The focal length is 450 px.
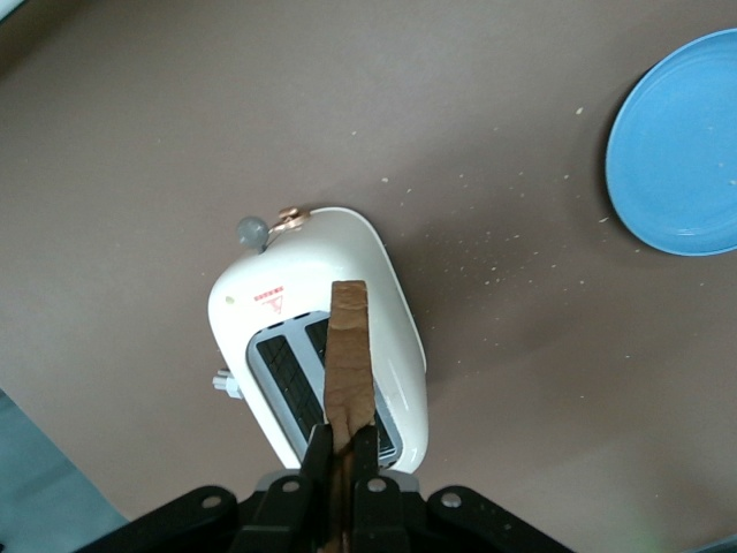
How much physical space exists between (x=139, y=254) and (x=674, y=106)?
560 millimetres

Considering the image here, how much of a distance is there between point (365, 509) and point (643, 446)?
1.836 ft

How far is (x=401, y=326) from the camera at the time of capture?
39.7 cm

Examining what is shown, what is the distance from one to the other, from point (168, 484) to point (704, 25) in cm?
78.1

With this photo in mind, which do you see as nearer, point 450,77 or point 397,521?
point 397,521

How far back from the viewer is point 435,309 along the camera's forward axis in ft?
1.620

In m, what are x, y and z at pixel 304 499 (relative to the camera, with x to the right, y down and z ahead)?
(-0.017, 0.055, 0.112)

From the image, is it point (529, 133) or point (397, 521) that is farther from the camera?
point (529, 133)

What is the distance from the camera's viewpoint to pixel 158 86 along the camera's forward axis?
0.436m

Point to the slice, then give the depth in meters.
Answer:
(349, 347), 0.177 meters

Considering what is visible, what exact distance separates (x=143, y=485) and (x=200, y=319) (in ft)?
0.880

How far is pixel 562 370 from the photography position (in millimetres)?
508

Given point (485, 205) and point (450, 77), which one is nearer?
point (450, 77)

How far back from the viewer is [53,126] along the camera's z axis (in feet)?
1.487

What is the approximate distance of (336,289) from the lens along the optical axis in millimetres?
204

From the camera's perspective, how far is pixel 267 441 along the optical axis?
1.839 feet

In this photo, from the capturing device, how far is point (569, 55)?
409 mm

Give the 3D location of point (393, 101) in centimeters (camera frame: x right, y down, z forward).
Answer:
(2.0, -17.3, 43.0)
